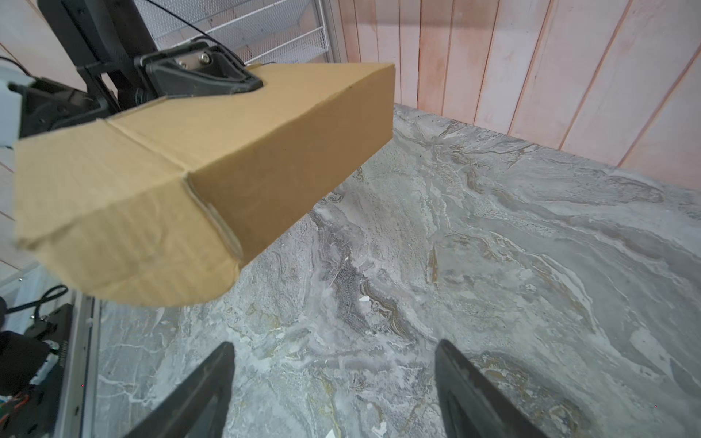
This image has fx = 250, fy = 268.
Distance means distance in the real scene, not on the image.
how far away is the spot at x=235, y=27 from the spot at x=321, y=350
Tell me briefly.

Around 0.616 meters.

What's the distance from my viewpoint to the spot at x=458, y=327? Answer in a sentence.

The spot at x=458, y=327 sits about 0.260 meters away.

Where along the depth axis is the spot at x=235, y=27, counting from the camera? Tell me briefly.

0.534 meters.

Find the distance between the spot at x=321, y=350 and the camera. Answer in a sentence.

I'd estimate 0.279 meters.

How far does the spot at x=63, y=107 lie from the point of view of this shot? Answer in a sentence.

The camera is 0.225 meters from the spot at x=63, y=107.

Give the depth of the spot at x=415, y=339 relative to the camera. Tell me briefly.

Roughly 0.263 meters.

